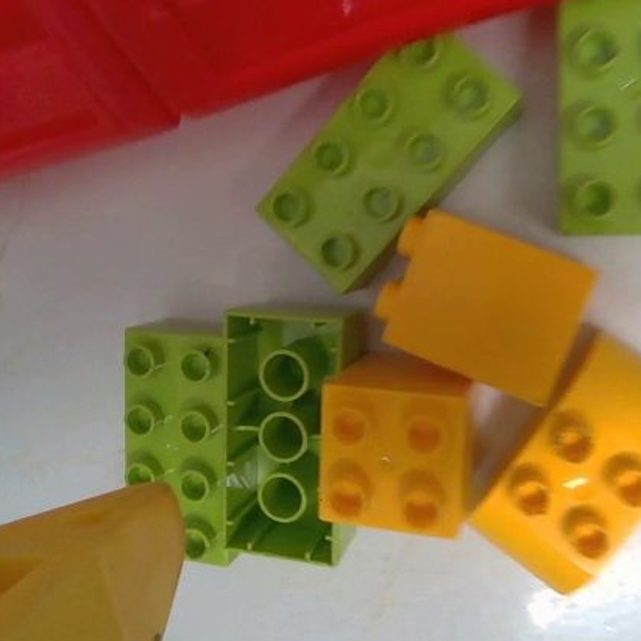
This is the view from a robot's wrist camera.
<question>To get rid of the rounded orange-yellow brick seen at (x=591, y=457) with a single half-width crop, which side should I cut away, left or right?
1) left 2) right</question>
<answer>2)</answer>
<question>After applying np.flipud to the image, which would appear lower, the overturned lime brick seen at (x=286, y=437) or the smooth-faced orange-yellow block seen at (x=490, y=304)?
1) the smooth-faced orange-yellow block 2) the overturned lime brick</question>
<answer>1)</answer>
<question>If the camera wanted to lean toward the smooth-faced orange-yellow block seen at (x=490, y=304), which way would it lean, right or left?
1) left 2) right</question>
<answer>2)</answer>
<question>Which side of the overturned lime brick seen at (x=286, y=437) needs a block so the studded lime brick seen at (x=162, y=420) can't slide sideways into it, left or right, from the camera's view?
1) right 2) left</question>
<answer>2)</answer>
<question>If the image is cropped to the columns between its right edge and the tilted lime brick seen at (x=389, y=162)'s center, is the overturned lime brick seen at (x=286, y=437)'s center inside the crop?
1) no 2) yes</question>
<answer>1)</answer>
<question>If this image were a map with north pointing up, which of the tilted lime brick seen at (x=389, y=162) or the smooth-faced orange-yellow block seen at (x=490, y=304) would lie further north?
1) the tilted lime brick 2) the smooth-faced orange-yellow block</question>
<answer>1)</answer>
